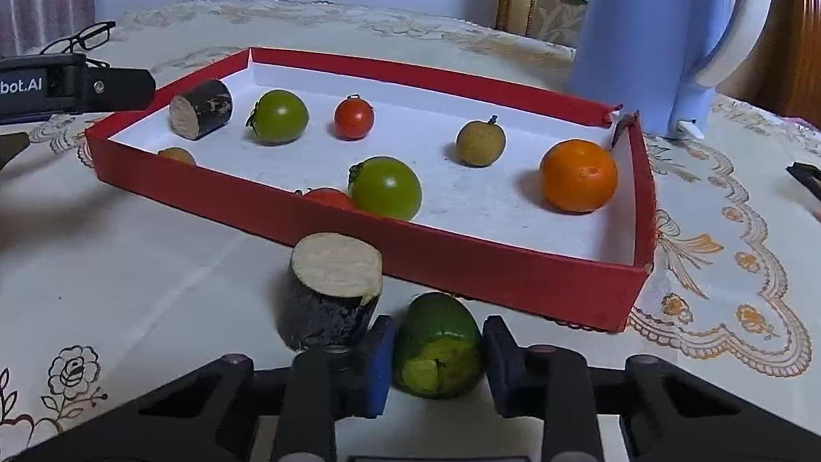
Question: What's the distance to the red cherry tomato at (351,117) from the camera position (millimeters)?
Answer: 296 mm

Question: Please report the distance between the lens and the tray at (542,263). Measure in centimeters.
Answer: 17.0 cm

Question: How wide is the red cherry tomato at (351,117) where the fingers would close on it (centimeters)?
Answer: 2.7 cm

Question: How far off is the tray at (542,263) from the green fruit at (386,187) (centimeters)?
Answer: 8.1 cm

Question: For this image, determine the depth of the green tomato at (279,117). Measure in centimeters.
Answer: 27.7 cm

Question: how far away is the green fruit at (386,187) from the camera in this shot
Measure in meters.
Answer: 0.212 m

